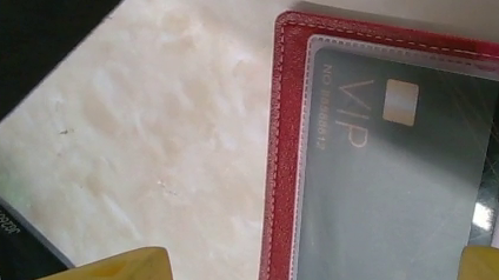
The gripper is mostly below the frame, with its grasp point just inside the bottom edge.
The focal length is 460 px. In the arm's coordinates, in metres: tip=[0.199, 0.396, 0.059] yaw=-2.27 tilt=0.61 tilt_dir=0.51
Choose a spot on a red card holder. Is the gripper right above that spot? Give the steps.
Red card holder: at (284, 195)
Where the gripper would land: (404, 184)
Error right in the picture ≈ -0.040 m
Error up in the picture ≈ -0.013 m
Picture right, in the arm's axes = (cos(yaw), sin(yaw)) = (cos(-2.27), sin(-2.27)) = (-0.644, -0.765)
Picture up, in the arm's axes = (-sin(yaw), cos(yaw)) = (0.765, -0.644)
Move = error right × picture right + error up × picture up = -0.040 × (-0.644, -0.765) + (-0.013) × (0.765, -0.644) = (0.016, 0.039) m
Target = tip + move = (0.199, 0.396) + (0.016, 0.039) = (0.215, 0.435) m
Distance to move = √(0.016² + 0.039²) = 0.042 m
Lined up (within 0.02 m)? 0.042 ≥ 0.02, so no
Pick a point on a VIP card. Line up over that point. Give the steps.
VIP card: at (406, 207)
Where the gripper would land: (404, 184)
Error right in the picture ≈ 0.001 m
Error up in the picture ≈ -0.007 m
Picture right, in the arm's axes = (cos(yaw), sin(yaw)) = (cos(-2.27), sin(-2.27)) = (-0.644, -0.765)
Picture up, in the arm's axes = (-sin(yaw), cos(yaw)) = (0.765, -0.644)
Move = error right × picture right + error up × picture up = 0.001 × (-0.644, -0.765) + (-0.007) × (0.765, -0.644) = (-0.006, 0.004) m
Target = tip + move = (0.199, 0.396) + (-0.006, 0.004) = (0.193, 0.400) m
Distance to move = √((-0.006)² + 0.004²) = 0.007 m
Lined up before moving (within 0.02 m)? 0.007 < 0.02, so yes
